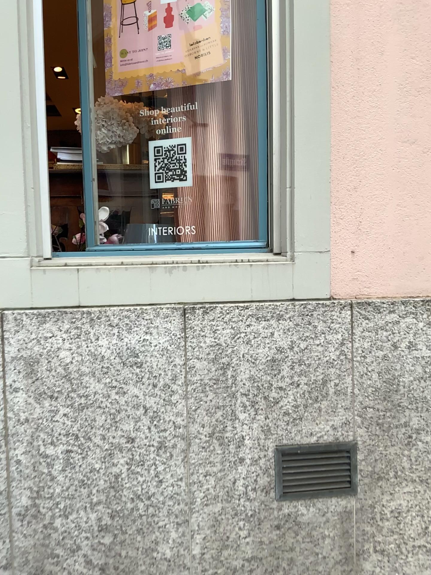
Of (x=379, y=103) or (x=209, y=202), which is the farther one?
(x=209, y=202)

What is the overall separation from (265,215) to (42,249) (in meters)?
0.85

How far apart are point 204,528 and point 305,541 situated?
1.27 ft

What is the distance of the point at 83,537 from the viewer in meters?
1.71

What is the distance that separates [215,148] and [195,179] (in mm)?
170

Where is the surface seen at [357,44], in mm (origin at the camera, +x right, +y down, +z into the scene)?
(518, -886, 1740)

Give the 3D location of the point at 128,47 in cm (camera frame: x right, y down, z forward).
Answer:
(-39, -108, 213)

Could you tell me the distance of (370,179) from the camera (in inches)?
70.4

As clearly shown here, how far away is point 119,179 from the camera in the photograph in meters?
2.44

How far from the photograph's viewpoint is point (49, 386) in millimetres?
1680

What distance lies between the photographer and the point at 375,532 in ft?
6.01

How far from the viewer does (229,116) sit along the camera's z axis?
2.22m

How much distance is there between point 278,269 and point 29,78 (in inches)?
44.1

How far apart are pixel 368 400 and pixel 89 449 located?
1.03m

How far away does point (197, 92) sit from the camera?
225 centimetres

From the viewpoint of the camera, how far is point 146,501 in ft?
5.68

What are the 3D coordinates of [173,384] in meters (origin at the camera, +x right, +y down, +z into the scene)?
(-0.15, 0.35, 1.73)

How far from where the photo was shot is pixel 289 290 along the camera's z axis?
177cm

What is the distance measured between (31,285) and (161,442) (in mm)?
725

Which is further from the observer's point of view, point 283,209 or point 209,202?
point 209,202
